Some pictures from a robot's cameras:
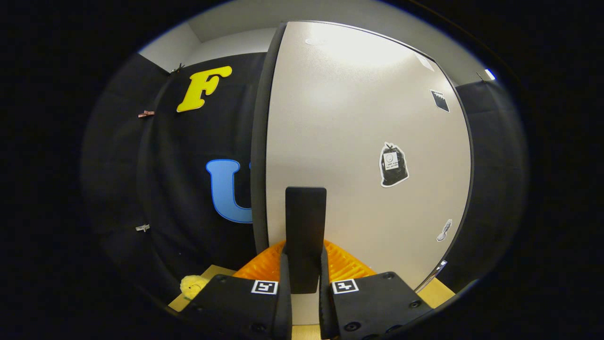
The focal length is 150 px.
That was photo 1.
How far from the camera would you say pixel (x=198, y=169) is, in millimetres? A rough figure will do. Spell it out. five hundred thirty-four millimetres
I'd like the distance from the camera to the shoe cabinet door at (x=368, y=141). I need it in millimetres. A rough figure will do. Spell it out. one hundred sixty millimetres
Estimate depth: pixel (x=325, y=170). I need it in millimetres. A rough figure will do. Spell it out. one hundred fifty-nine millimetres
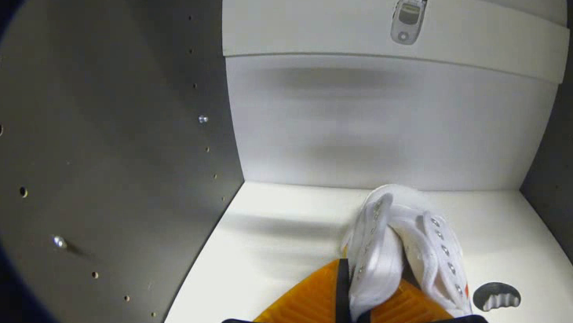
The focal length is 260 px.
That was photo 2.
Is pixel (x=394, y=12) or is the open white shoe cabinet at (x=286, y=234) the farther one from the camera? the open white shoe cabinet at (x=286, y=234)
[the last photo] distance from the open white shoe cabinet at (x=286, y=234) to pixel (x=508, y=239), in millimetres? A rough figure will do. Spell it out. two hundred six millimetres
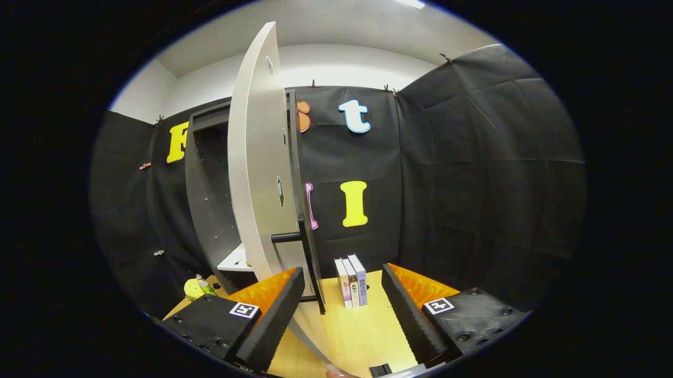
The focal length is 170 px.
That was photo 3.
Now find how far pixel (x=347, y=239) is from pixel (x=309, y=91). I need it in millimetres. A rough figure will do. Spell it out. one thousand one hundred forty-three millimetres
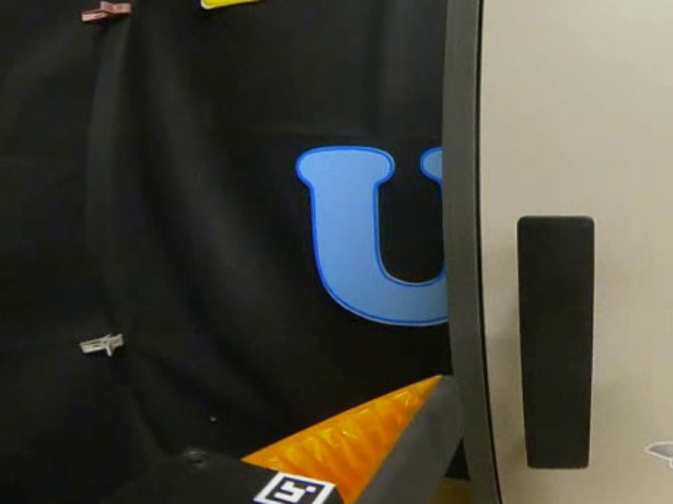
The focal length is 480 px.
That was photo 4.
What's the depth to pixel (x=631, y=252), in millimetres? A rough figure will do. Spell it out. one hundred seventy-nine millimetres
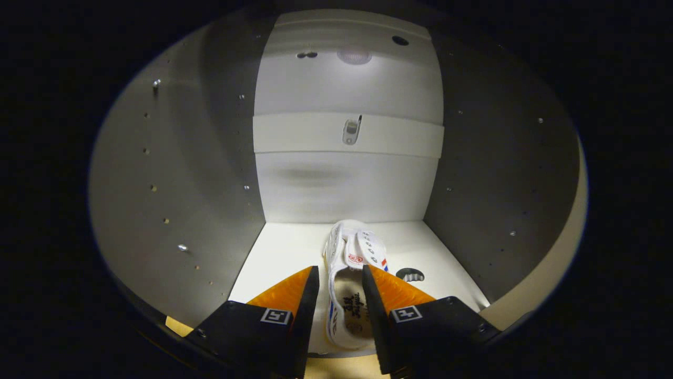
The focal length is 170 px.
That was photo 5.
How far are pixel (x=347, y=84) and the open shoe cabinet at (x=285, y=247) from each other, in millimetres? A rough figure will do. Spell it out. three hundred nineteen millimetres
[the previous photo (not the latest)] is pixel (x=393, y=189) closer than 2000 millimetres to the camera yep
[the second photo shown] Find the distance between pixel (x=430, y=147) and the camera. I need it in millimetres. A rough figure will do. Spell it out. two hundred twenty millimetres
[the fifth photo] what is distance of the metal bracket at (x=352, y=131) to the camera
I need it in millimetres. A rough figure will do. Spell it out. two hundred fifty-five millimetres
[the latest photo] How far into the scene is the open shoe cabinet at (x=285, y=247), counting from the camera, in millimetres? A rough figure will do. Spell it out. two hundred sixty-two millimetres
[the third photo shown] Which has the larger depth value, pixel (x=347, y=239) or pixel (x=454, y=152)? pixel (x=347, y=239)
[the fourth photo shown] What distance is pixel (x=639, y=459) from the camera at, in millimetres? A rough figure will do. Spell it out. two hundred three millimetres
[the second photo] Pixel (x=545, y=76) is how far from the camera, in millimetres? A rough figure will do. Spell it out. one hundred thirty-five millimetres
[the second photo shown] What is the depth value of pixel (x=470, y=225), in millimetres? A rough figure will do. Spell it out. one hundred eighty-eight millimetres
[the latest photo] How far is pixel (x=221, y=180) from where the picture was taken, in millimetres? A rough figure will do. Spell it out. one hundred seventy-two millimetres
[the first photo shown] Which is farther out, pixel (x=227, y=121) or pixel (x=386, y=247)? pixel (x=227, y=121)
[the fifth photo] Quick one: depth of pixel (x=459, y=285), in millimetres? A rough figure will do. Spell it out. one hundred sixty-six millimetres
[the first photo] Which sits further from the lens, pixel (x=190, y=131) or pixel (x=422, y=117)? pixel (x=190, y=131)
